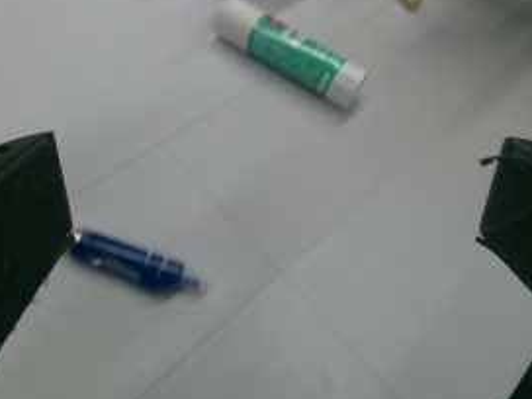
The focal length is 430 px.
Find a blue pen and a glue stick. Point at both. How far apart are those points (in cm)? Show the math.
Blue pen: pixel (141, 265), depth ≈ 18.4 cm
Glue stick: pixel (257, 32), depth ≈ 25.0 cm
Gap in the image plane ≈ 13.6 cm
Depth gap = 25.0 − 18.4 = 6.6 cm
Straight-line distance = √(gap in the image plane² + depth gap²) = √(13.6² + 6.6²) = 15.1 cm
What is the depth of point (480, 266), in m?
0.218
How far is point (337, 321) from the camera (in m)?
0.193
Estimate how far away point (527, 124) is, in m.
0.276
